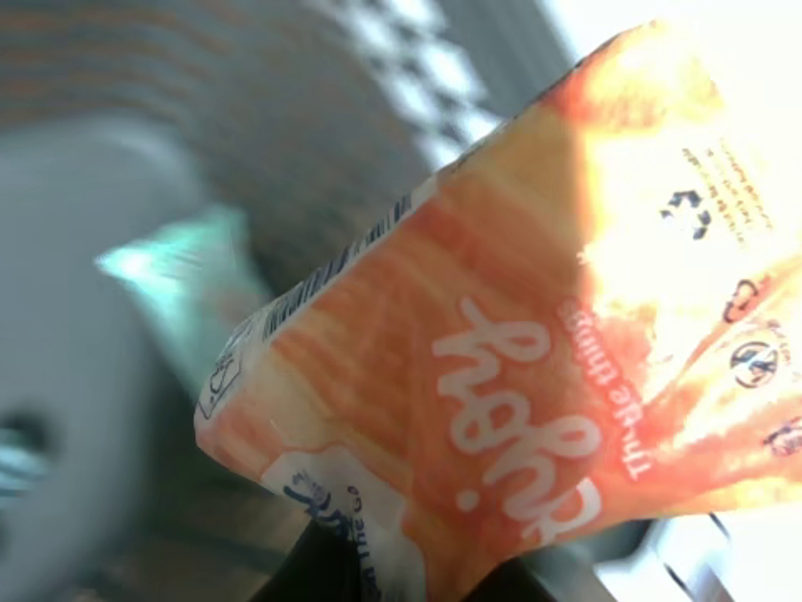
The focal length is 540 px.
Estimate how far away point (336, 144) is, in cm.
29.2
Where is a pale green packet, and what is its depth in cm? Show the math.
Pixel: (182, 268)
Edges: (151, 325), (247, 256)
Size in pixels = sqrt((247 - 151)**2 + (325 - 256)**2) = 118 px
Physical size ~ 7.2 cm
Depth = focal length * physical size / size in pixels = 540 * 7.2 / 118 = 32.9 cm
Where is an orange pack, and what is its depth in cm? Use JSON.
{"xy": [558, 365], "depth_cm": 6.2}
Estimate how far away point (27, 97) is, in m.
0.27
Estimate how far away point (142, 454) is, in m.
0.30
